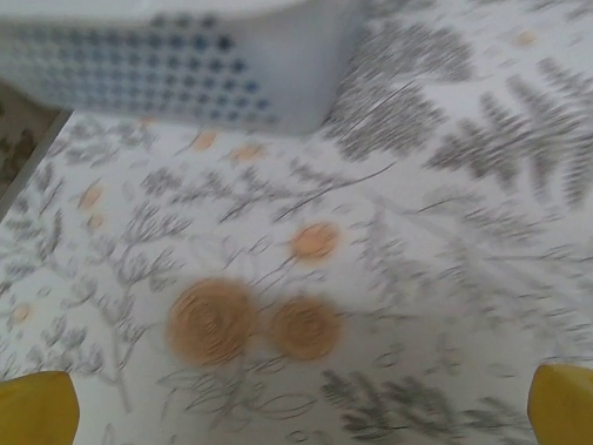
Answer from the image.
point 80,66 z distance from camera	20.7 centimetres.
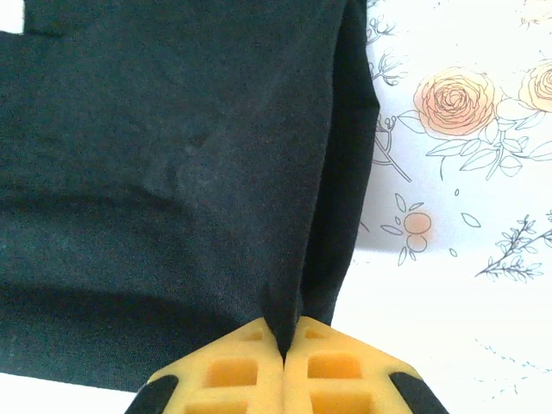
point 413,402 z distance from camera	5.4 centimetres.
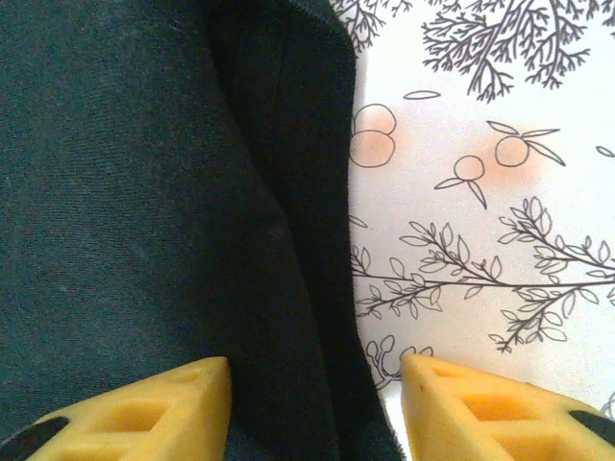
point 76,422 z distance from camera	6.2 centimetres.
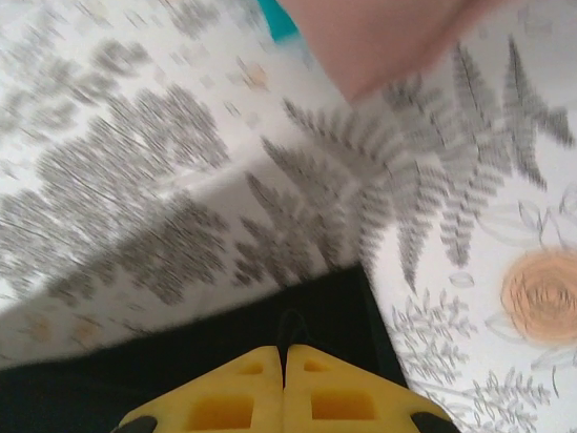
point 95,97 z distance from camera	20.7 centimetres.
